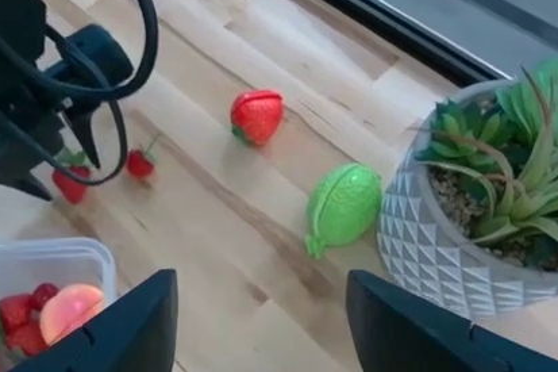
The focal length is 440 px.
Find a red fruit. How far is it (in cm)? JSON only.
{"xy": [258, 115], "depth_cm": 38.3}
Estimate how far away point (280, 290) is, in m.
0.36
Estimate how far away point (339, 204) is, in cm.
34.3
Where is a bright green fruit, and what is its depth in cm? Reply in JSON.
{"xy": [341, 204], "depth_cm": 34.3}
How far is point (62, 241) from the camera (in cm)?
31.8
